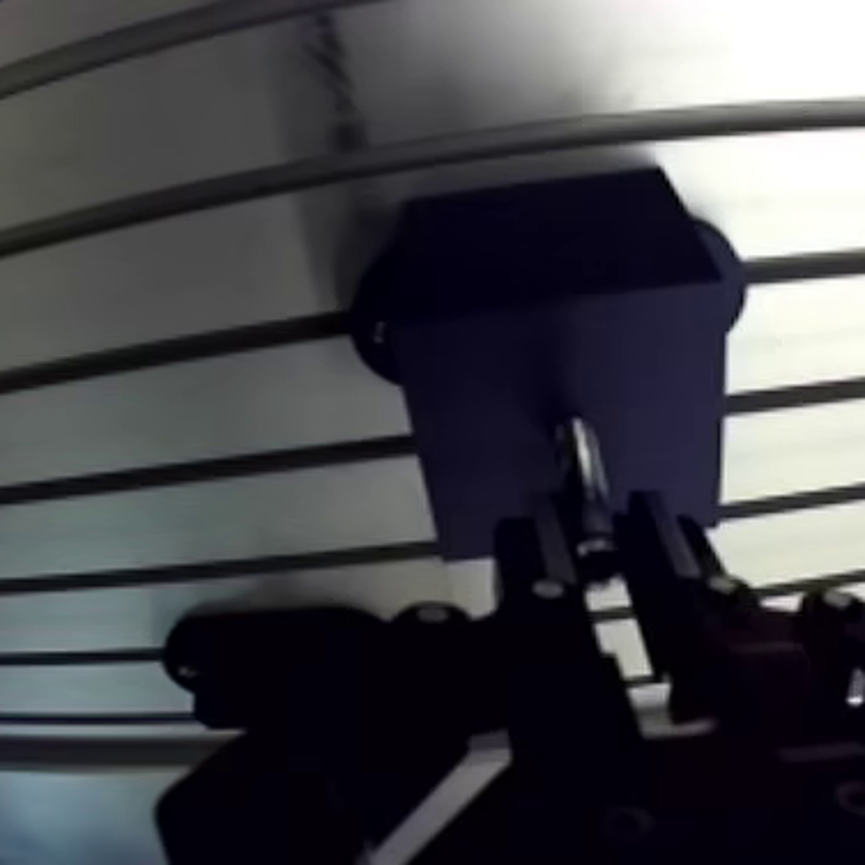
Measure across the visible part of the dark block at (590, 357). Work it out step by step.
True size ≈ 7.4 cm
Endpoints: (401, 384), (724, 339)
Apparent size = sqrt((724 - 401)^2 + (384 - 339)^2) = 326 px
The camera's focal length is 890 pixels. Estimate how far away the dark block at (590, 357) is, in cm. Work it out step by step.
Distance = focal length * true size / apparent size = 890 * 7.4 / 326 = 20.2 cm
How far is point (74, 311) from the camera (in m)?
0.267
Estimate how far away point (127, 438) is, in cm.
29.9
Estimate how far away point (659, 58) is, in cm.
21.7
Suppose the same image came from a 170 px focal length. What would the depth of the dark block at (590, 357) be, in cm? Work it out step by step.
Distance = focal length * true size / apparent size = 170 * 7.4 / 326 = 3.9 cm
